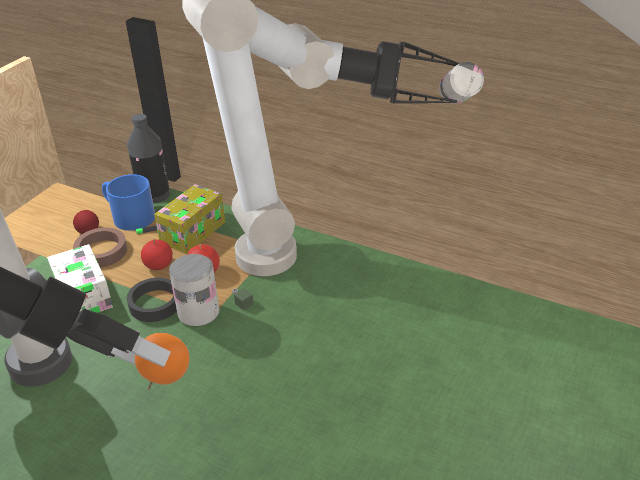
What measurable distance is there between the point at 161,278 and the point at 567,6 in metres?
4.193

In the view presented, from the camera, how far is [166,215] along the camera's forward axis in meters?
1.443

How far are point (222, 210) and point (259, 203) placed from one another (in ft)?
0.716

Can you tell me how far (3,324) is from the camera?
1.115m

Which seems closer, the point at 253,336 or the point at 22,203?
the point at 253,336

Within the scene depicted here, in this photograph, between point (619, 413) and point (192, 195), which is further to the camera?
point (192, 195)

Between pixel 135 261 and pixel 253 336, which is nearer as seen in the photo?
pixel 253 336

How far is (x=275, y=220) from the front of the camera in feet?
4.396

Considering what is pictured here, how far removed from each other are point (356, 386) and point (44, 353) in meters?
0.504

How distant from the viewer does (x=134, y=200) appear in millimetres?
1491

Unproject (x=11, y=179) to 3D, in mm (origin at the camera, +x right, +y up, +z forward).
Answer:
(-708, 139, 1699)

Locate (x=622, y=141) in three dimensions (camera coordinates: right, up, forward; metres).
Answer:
(1.389, 0.452, 3.400)

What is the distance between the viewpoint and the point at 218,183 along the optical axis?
3210 mm

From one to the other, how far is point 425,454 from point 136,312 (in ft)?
1.838

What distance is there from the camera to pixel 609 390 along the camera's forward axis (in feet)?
3.804

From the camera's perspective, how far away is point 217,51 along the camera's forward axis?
1138 millimetres

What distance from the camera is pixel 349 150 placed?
11.160 ft
